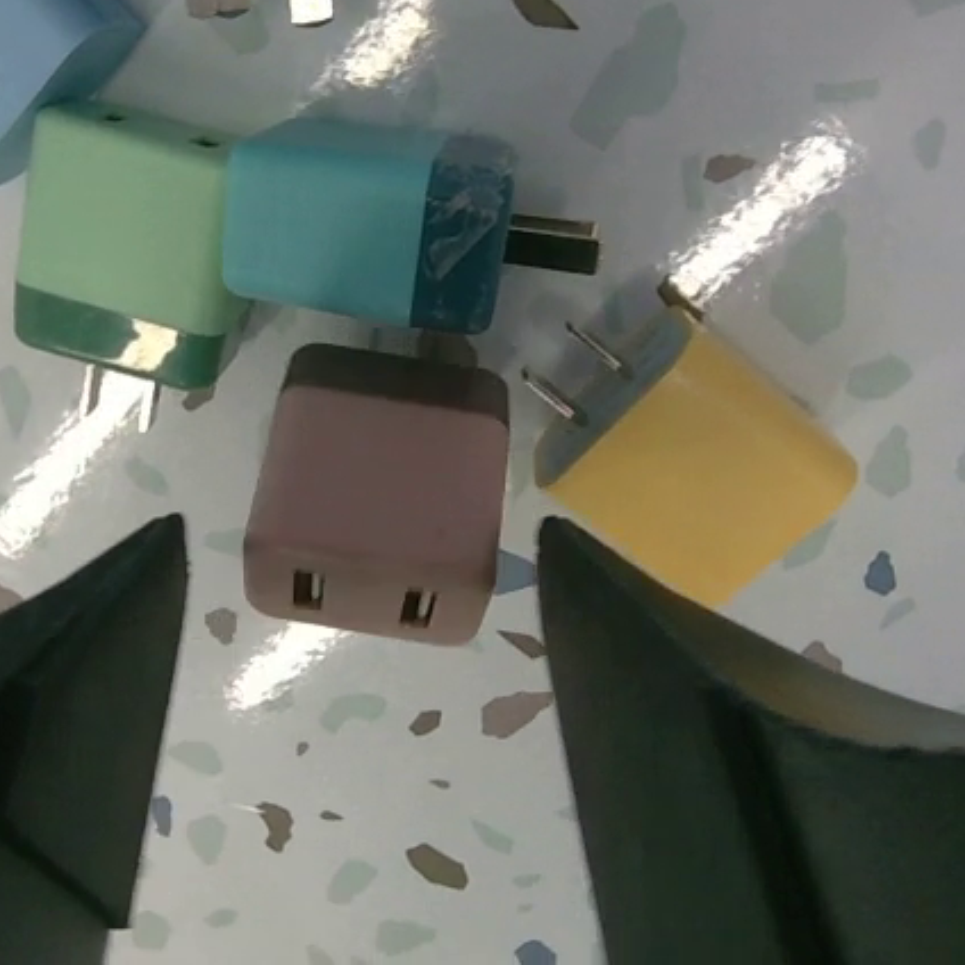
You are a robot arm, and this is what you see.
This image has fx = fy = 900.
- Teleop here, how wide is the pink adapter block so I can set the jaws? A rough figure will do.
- 0.04 m
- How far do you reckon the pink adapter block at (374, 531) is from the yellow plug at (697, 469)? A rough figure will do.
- 0.06 m
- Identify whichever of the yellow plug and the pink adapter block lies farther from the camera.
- the yellow plug
